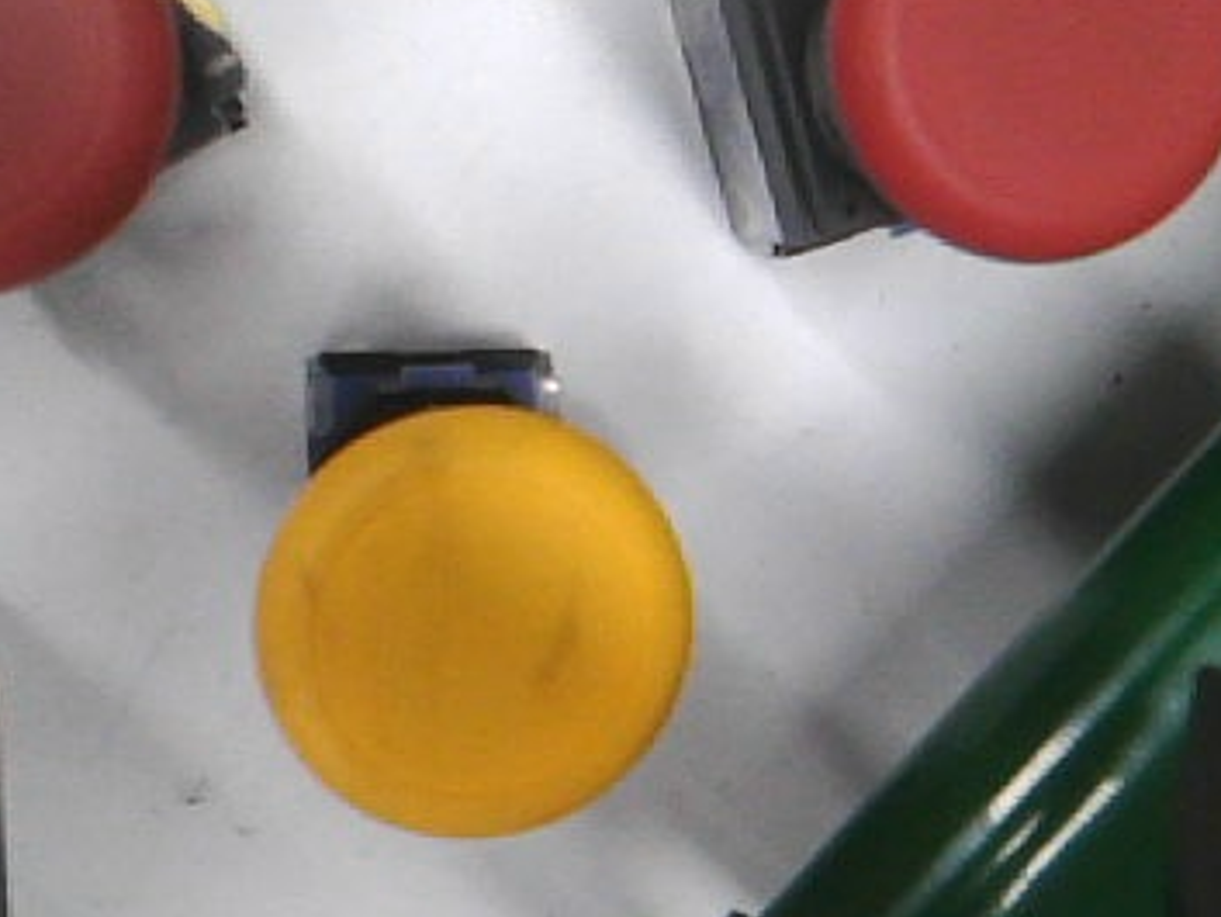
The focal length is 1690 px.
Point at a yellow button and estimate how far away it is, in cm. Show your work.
Location: (472, 624)
Opposite edges: (320, 774), (626, 468)
Apparent size = √((626 - 320)² + (774 - 468)²) = 433 px
Physical size ≈ 3.8 cm
Distance = focal length × physical size / apparent size = 1690 × 3.8 / 433 = 14.8 cm
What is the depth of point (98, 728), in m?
0.217
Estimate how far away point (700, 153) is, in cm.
22.1
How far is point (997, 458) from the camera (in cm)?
23.2
